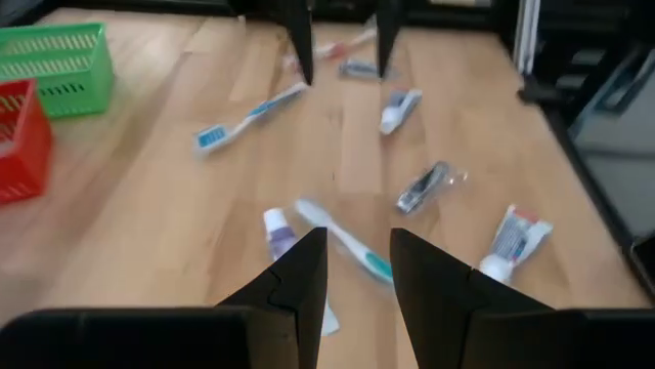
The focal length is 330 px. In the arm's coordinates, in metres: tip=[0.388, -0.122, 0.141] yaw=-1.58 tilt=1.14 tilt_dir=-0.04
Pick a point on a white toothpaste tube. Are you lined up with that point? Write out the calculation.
White toothpaste tube: pixel (522, 232)
Going straight down, the gripper lands: below the picture
Error right in the picture ≈ 0.159 m
Error up in the picture ≈ 0.105 m
Picture right, in the arm's axes = (cos(yaw), sin(yaw)) = (cos(-1.58), sin(-1.58)) = (-0.009, -1.000)
Picture up, in the arm's axes = (-sin(yaw), cos(yaw)) = (1.000, -0.009)
Move = error right × picture right + error up × picture up = 0.159 × (-0.009, -1.000) + 0.105 × (1.000, -0.009) = (0.104, -0.160) m
Target = tip + move = (0.388, -0.122) + (0.104, -0.160) = (0.492, -0.282) m
Length of the move = √(0.104² + (-0.160)²) = 0.191 m
Lined up (within 0.02 m)? 0.191 ≥ 0.02, so no
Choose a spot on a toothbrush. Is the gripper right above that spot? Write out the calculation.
Toothbrush: pixel (215, 137)
Going straight down, the gripper lands: below the picture
Error right in the picture ≈ -0.119 m
Error up in the picture ≈ 0.206 m
Picture right, in the arm's axes = (cos(yaw), sin(yaw)) = (cos(-1.58), sin(-1.58)) = (-0.009, -1.000)
Picture up, in the arm's axes = (-sin(yaw), cos(yaw)) = (1.000, -0.009)
Move = error right × picture right + error up × picture up = -0.119 × (-0.009, -1.000) + 0.206 × (1.000, -0.009) = (0.207, 0.117) m
Target = tip + move = (0.388, -0.122) + (0.207, 0.117) = (0.595, -0.005) m
Length of the move = √(0.207² + 0.117²) = 0.238 m
Lined up (within 0.02 m)? 0.238 ≥ 0.02, so no
